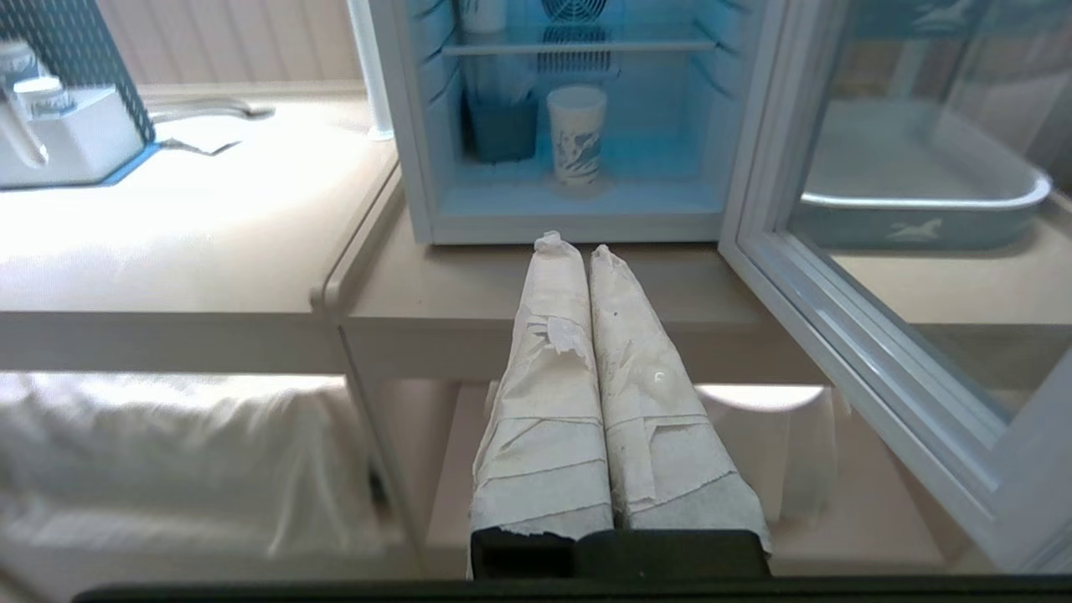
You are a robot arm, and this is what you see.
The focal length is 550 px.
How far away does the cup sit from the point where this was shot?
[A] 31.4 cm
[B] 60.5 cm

B

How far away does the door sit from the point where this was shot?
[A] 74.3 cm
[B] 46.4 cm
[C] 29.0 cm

B

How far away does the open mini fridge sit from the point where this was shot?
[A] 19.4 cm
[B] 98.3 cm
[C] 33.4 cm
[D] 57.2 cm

D

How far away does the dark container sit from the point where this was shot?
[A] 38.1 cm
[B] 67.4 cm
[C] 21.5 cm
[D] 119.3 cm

B

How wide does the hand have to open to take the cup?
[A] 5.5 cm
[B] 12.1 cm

A

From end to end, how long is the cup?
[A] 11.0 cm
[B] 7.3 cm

A

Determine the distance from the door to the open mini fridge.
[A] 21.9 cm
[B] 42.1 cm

B

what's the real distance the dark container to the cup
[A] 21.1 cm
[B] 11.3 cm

B

